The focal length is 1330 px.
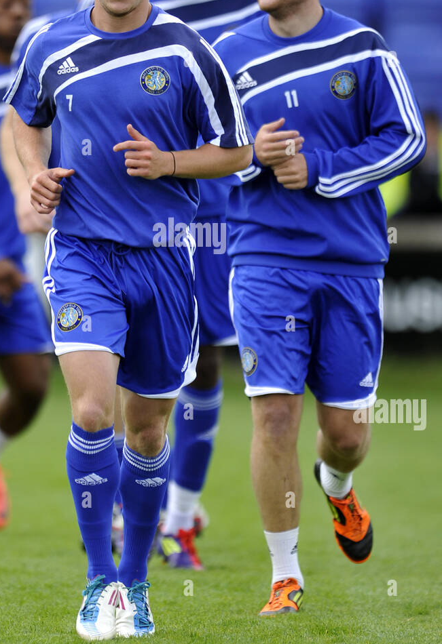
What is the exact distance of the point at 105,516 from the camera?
4.07 meters

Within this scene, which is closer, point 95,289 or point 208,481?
point 95,289

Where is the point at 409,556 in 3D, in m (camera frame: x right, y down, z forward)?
(0.79, 0.98, 5.63)

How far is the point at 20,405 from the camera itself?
21.4 ft

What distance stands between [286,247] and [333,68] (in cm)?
66

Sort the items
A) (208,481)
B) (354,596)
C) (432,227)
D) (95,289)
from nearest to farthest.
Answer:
(95,289) → (354,596) → (208,481) → (432,227)

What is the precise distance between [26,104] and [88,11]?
359 millimetres

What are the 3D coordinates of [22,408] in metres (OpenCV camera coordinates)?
(-0.98, 0.42, 6.51)

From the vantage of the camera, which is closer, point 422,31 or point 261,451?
point 261,451

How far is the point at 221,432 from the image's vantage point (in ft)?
32.0

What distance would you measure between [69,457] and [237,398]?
7.28 metres

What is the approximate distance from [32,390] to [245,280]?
2.06m

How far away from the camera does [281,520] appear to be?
4620mm

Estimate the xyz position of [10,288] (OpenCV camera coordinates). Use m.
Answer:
(-0.98, -0.16, 6.17)

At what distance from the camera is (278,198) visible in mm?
4765

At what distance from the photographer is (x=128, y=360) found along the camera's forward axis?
13.7 feet

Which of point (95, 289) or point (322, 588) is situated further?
point (322, 588)

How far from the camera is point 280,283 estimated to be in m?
4.67

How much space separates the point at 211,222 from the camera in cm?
566

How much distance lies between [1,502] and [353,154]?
9.31 feet

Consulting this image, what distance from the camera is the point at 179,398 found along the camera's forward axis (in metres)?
5.77

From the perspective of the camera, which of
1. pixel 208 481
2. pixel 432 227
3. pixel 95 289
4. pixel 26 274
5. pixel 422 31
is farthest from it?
pixel 422 31

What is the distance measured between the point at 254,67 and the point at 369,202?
649 millimetres
